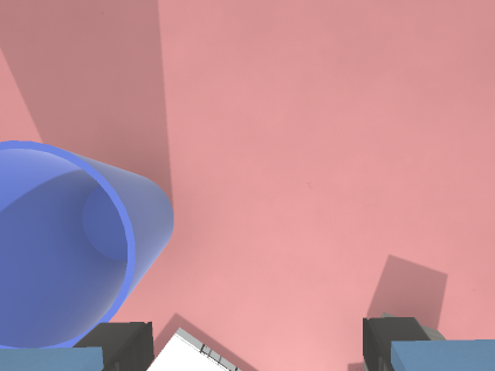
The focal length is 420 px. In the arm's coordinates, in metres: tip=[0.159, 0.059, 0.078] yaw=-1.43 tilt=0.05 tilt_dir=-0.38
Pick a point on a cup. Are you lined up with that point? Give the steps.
Cup: at (39, 242)
Going straight down, the gripper lands at: (273, 237)
Gap right in the picture ≈ -0.122 m
Gap up in the picture ≈ 0.007 m
Picture right, in the arm's axes = (cos(yaw), sin(yaw)) = (cos(-1.43), sin(-1.43)) = (0.140, -0.990)
Picture up, in the arm's axes = (-sin(yaw), cos(yaw)) = (0.990, 0.140)
Move = gap right * picture right + gap up * picture up = -0.122 * (0.140, -0.990) + 0.007 * (0.990, 0.140) = (-0.010, 0.122) m
Goal = tip + move = (0.159, 0.059) + (-0.010, 0.122) = (0.149, 0.181) m
Distance to move = sqrt((-0.010)^2 + 0.122^2) = 0.122 m
Lined up (within 0.02 m)? 0.122 >= 0.02, so no
